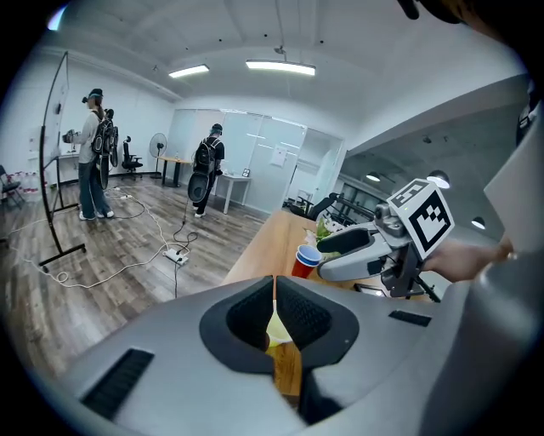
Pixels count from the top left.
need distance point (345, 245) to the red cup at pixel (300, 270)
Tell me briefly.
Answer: Looks like 0.18 m.
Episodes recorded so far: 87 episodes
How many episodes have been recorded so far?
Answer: So far, 87 episodes have been recorded.
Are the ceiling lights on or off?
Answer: Switched on
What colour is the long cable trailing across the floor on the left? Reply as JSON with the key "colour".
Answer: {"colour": "white"}
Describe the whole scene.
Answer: This is a wide fisheye view of a large room with white walls and a grey wood-look floor, seen from just behind a gripper's jaws. Two people wearing headgear and backpacks stand in the background, near a board on a stand and some desks. On the right, another gripper with a black and white square marker is held over a wooden table.
